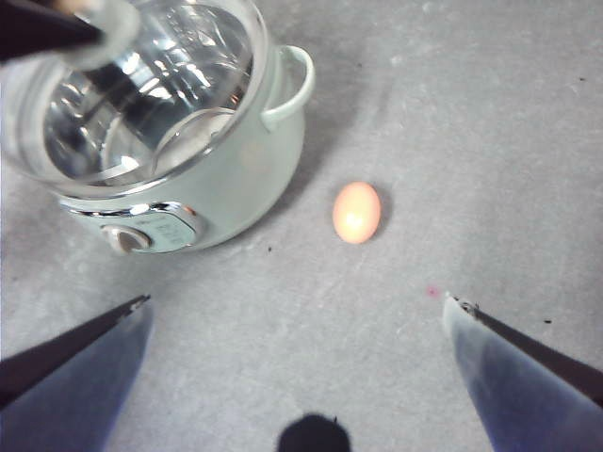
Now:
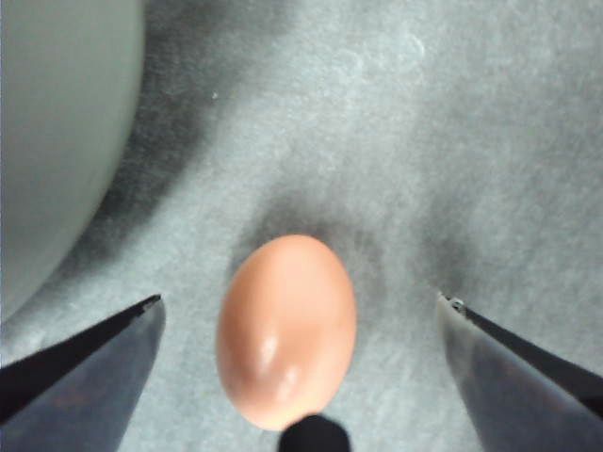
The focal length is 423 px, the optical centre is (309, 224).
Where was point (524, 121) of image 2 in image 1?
[441, 147]
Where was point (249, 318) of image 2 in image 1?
[344, 202]
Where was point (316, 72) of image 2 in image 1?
[362, 137]
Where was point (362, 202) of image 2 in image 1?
[382, 179]
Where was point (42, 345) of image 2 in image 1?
[259, 239]
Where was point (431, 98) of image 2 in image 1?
[406, 142]
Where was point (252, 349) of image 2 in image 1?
[345, 210]
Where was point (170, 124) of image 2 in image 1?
[307, 159]
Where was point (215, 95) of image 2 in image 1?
[324, 148]
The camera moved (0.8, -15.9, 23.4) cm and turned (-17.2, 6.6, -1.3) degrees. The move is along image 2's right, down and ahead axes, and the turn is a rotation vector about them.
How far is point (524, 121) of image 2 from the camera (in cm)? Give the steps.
In image 1: (441, 147)
Lens distortion: small
Corrected for the turn = (441, 147) rotated by (17.2, -6.6, 1.3) degrees = (403, 11)
Disparity in x = 403 - 524 = -121 px
Pixels from centre = 403 - 309 = 94 px
Depth = (focal length × move right - pixels from centre × move ahead) / disparity = (423 × 0.8 - 94 × 23.4) / (-121) = (338.4 - 2199.6) / (-121) = -1861.2 / (-121) = 15.4 cm
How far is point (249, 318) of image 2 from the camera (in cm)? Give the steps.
In image 1: (344, 202)
Lens distortion: small
Corrected for the turn = (344, 202) rotated by (17.2, -6.6, 1.3) degrees = (298, 69)
Disparity in y = 69 - 318 = -249 px
Pixels from centre = 69 - 224 = -155 px
Depth = (focal length × move down - pixels from centre × move ahead) / disparity = (423 × (-15.9) - (-155) × 23.4) / (-249) = (-6725.7 - (-3627)) / (-249) = -3098.7 / (-249) = 12.4 cm
